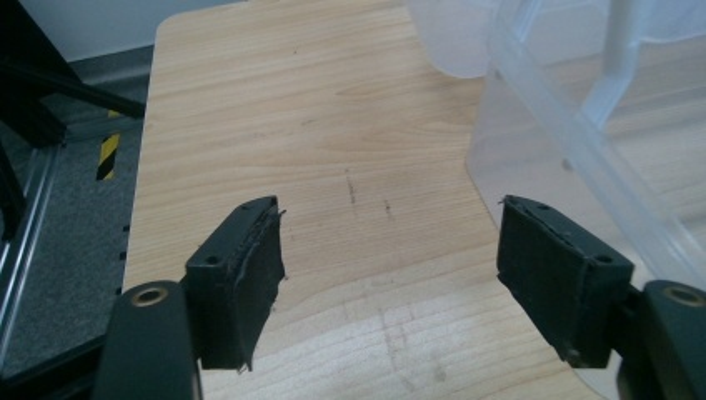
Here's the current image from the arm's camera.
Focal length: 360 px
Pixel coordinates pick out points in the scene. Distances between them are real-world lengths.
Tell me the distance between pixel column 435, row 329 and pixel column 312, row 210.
10.5 cm.
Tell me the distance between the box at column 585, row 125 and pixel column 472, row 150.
10.5 cm.
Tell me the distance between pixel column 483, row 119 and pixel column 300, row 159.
12.9 cm.
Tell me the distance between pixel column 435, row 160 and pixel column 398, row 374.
14.2 cm.
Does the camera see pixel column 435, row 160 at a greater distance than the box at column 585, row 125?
Yes.
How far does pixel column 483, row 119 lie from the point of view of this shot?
20.8 cm.
